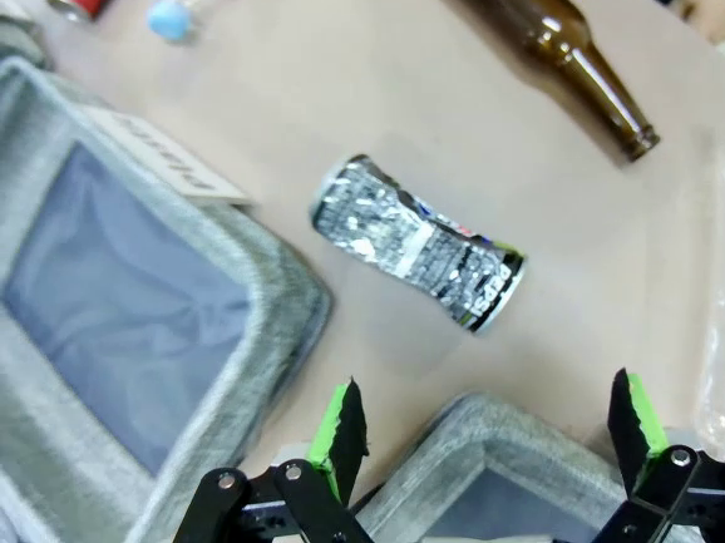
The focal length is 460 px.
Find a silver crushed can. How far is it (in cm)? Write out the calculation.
Location: (364, 212)
Edge pixels: (322, 183), (507, 300)
Size in the image = √((507 − 322)² + (300 − 183)²) = 219 px
True size ≈ 10.6 cm
Depth = focal length × true size ÷ size in the image = 460 × 10.6 ÷ 219 = 22.3 cm
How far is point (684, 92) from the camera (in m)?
0.259
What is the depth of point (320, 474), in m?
0.093
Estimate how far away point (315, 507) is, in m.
0.079
